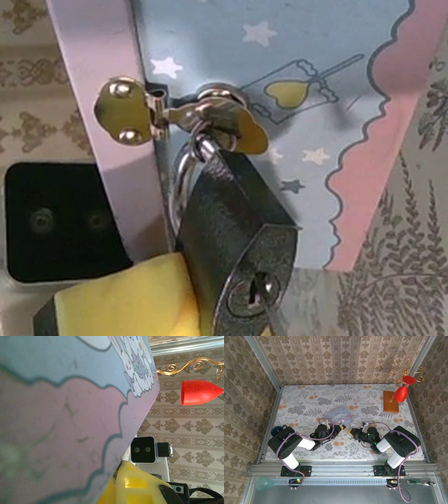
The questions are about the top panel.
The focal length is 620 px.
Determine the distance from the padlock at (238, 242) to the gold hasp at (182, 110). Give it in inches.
Roughly 1.5 in in a straight line.
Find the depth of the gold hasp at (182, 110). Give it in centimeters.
13.7 cm or so.
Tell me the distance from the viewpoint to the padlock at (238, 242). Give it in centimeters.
Looks like 11.2 cm.
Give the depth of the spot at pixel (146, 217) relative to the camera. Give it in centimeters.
17.2 cm from the camera.
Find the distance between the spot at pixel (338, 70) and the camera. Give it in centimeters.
Looks like 12.9 cm.
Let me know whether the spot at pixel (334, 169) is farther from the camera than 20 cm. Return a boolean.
false
